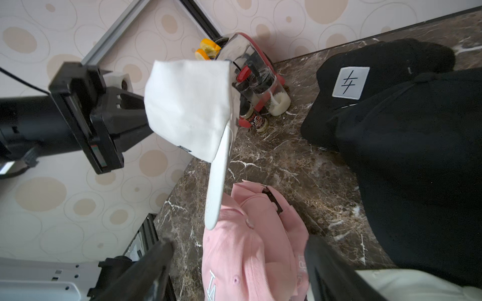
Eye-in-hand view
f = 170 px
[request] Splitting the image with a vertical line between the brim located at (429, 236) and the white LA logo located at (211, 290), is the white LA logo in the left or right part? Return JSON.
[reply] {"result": "left"}
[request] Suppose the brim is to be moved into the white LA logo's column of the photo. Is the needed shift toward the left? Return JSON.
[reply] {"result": "yes"}
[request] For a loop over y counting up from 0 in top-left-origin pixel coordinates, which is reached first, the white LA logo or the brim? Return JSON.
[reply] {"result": "the brim"}
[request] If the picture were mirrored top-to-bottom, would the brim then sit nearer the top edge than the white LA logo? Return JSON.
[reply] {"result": "no"}
